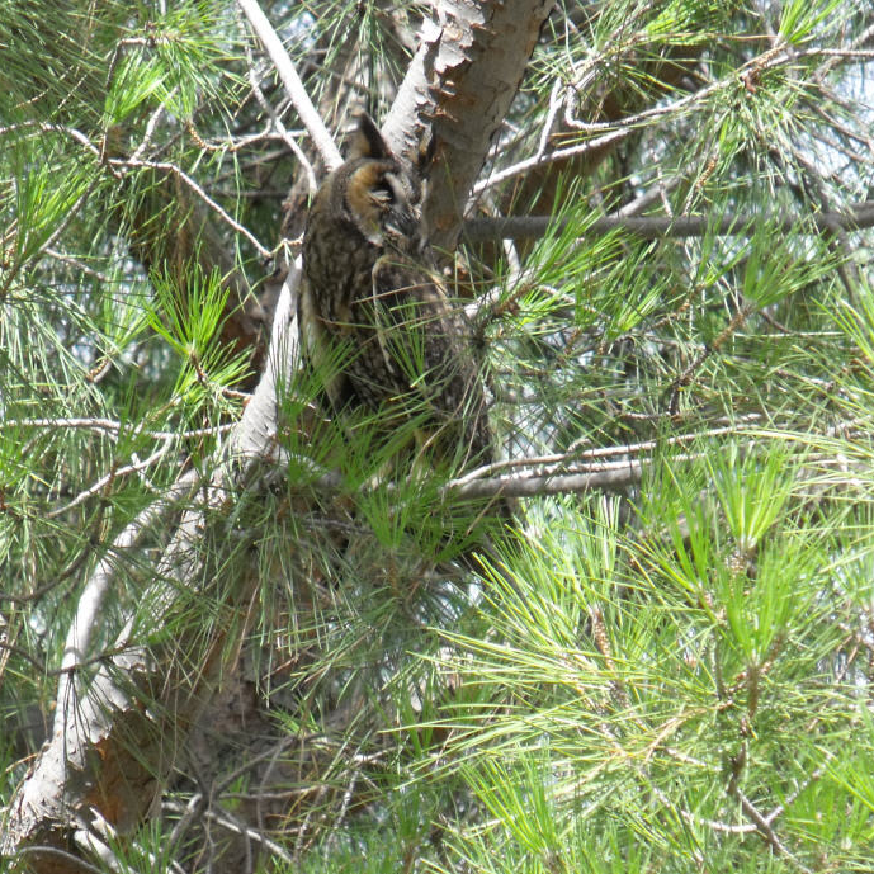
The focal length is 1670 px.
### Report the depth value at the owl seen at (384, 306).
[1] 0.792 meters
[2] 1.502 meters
2

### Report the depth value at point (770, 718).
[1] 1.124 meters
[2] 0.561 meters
1

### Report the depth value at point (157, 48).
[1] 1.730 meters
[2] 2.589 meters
1

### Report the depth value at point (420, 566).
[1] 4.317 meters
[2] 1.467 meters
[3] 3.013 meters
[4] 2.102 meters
2

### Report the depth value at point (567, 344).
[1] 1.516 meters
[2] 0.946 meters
1

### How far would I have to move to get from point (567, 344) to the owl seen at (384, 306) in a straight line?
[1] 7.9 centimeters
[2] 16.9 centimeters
2

